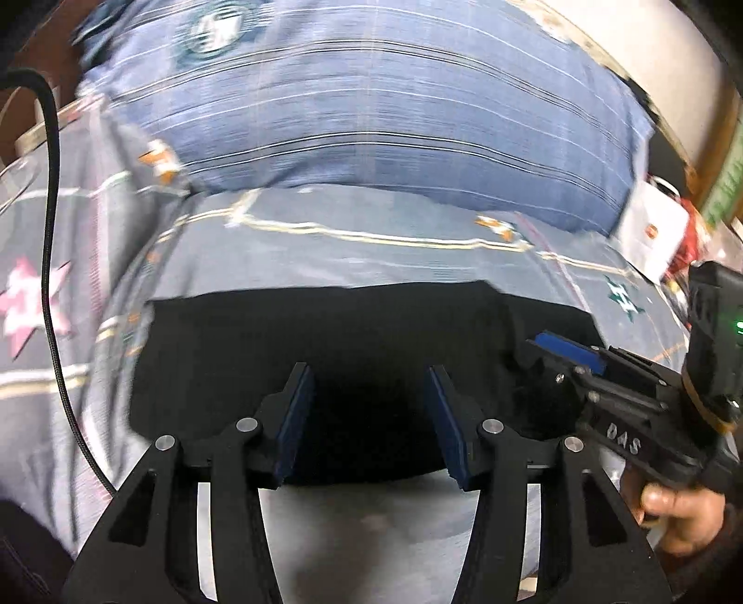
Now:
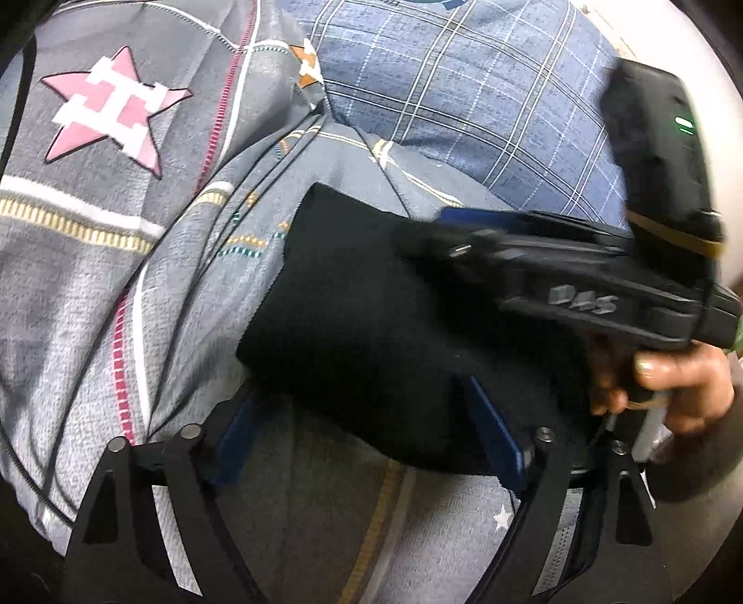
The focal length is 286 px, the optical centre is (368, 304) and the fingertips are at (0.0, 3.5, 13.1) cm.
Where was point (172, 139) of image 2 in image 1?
[73, 305]
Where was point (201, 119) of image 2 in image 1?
[84, 280]
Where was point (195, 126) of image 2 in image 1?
[83, 287]
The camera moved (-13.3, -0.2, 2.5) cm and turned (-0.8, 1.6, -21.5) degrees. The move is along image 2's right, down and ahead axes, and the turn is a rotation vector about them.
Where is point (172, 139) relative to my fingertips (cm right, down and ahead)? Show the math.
Same point in image 1: (73, 305)
Lens distortion: too large to triangulate
Depth ≈ 11.2 cm
Right of the camera ≈ -11.0 cm
Down from the camera ≈ -9.2 cm
Offset = (right, down, depth) - fingertips = (-11.0, -9.2, 11.2) - (0.0, 3.5, 13.1) = (-11.0, -12.7, -1.9) cm
If I closed now, would that point be between the fingertips? no
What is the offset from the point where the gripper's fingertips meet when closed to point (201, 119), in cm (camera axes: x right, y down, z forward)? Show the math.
Same point in image 1: (84, 280)
Lens distortion: too large to triangulate
Depth ≈ 13.0 cm
Right of the camera ≈ -10.6 cm
Down from the camera ≈ -11.7 cm
Offset = (right, down, depth) - fingertips = (-10.6, -11.7, 13.0) - (0.0, 3.5, 13.1) = (-10.6, -15.2, -0.1) cm
If I closed now, would that point be between the fingertips? no
